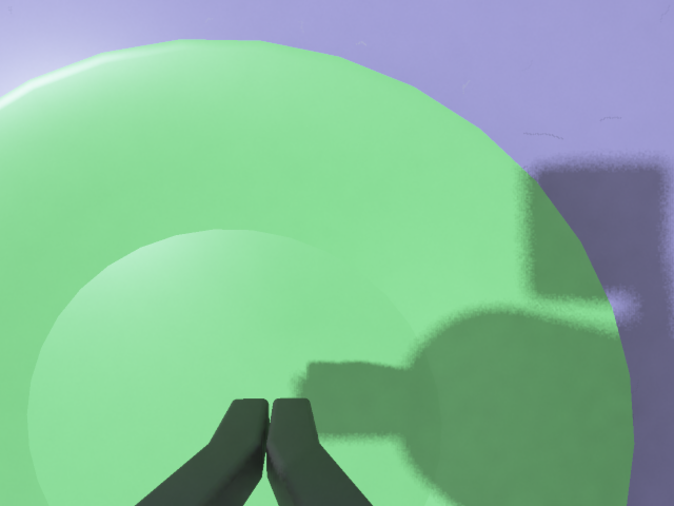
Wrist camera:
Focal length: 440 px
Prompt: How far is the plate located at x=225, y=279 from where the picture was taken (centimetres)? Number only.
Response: 14.4

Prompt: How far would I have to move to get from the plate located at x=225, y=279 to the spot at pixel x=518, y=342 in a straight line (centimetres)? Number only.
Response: 9.6

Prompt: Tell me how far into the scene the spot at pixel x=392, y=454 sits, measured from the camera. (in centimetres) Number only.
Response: 15.5

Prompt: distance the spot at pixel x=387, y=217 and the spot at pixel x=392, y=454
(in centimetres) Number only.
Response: 8.3

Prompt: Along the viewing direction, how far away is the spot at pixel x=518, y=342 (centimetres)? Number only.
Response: 14.3

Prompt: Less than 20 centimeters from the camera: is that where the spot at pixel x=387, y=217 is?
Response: yes

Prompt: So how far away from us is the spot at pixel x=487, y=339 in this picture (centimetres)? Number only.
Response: 14.5

